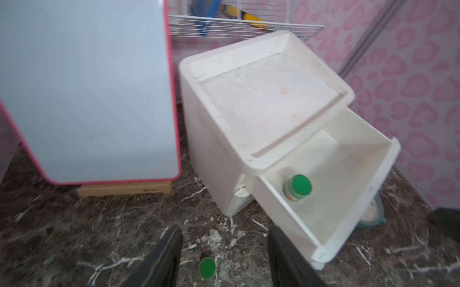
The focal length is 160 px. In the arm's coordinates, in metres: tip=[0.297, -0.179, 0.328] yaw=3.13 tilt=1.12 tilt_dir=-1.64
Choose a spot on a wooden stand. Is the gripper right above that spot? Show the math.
Wooden stand: pixel (149, 186)
Going straight down, the gripper lands at: (207, 262)
Gap right in the image: about -0.137 m
Gap up in the image: about 0.126 m
Image right, in the arm's axes = (cos(yaw), sin(yaw)) = (cos(3.13), sin(3.13)) = (-1.000, 0.012)
Image up, in the arm's axes = (-sin(yaw), cos(yaw)) = (-0.012, -1.000)
Move = gap right * image right + gap up * image up = -0.137 * (-1.000, 0.012) + 0.126 * (-0.012, -1.000) = (0.135, -0.128) m
New position = tip + move = (0.297, -0.179) + (0.135, -0.128) = (0.432, -0.307) m
Distance to move = sqrt(0.135^2 + (-0.128)^2) = 0.186 m
Lined up (within 0.02 m)? 0.186 >= 0.02, so no
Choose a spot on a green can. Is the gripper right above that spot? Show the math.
Green can: pixel (297, 186)
Going straight down, the gripper lands at: (207, 262)
Gap right in the image: about 0.133 m
Gap up in the image: about 0.086 m
Image right, in the arm's axes = (cos(yaw), sin(yaw)) = (cos(3.13), sin(3.13)) = (-1.000, 0.012)
Image up, in the arm's axes = (-sin(yaw), cos(yaw)) = (-0.012, -1.000)
Move = gap right * image right + gap up * image up = 0.133 * (-1.000, 0.012) + 0.086 * (-0.012, -1.000) = (-0.134, -0.084) m
New position = tip + move = (0.297, -0.179) + (-0.134, -0.084) = (0.163, -0.263) m
Distance to move = sqrt((-0.134)^2 + (-0.084)^2) = 0.158 m
Lined up (within 0.02 m)? 0.158 >= 0.02, so no
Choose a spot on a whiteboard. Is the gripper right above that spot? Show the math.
Whiteboard: pixel (88, 105)
Going straight down, the gripper lands at: (207, 262)
Gap right in the image: about -0.221 m
Gap up in the image: about 0.199 m
Image right, in the arm's axes = (cos(yaw), sin(yaw)) = (cos(3.13), sin(3.13)) = (-1.000, 0.012)
Image up, in the arm's axes = (-sin(yaw), cos(yaw)) = (-0.012, -1.000)
Move = gap right * image right + gap up * image up = -0.221 * (-1.000, 0.012) + 0.199 * (-0.012, -1.000) = (0.219, -0.202) m
New position = tip + move = (0.297, -0.179) + (0.219, -0.202) = (0.516, -0.381) m
Distance to move = sqrt(0.219^2 + (-0.202)^2) = 0.298 m
Lined up (within 0.02 m)? 0.298 >= 0.02, so no
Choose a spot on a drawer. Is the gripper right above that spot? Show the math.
Drawer: pixel (345, 158)
Going straight down, the gripper lands at: (207, 262)
Gap right in the image: about 0.277 m
Gap up in the image: about 0.162 m
Image right, in the arm's axes = (cos(yaw), sin(yaw)) = (cos(3.13), sin(3.13)) = (-1.000, 0.012)
Image up, in the arm's axes = (-sin(yaw), cos(yaw)) = (-0.012, -1.000)
Move = gap right * image right + gap up * image up = 0.277 * (-1.000, 0.012) + 0.162 * (-0.012, -1.000) = (-0.279, -0.159) m
New position = tip + move = (0.297, -0.179) + (-0.279, -0.159) = (0.018, -0.338) m
Distance to move = sqrt((-0.279)^2 + (-0.159)^2) = 0.321 m
Lined up (within 0.02 m)? 0.321 >= 0.02, so no
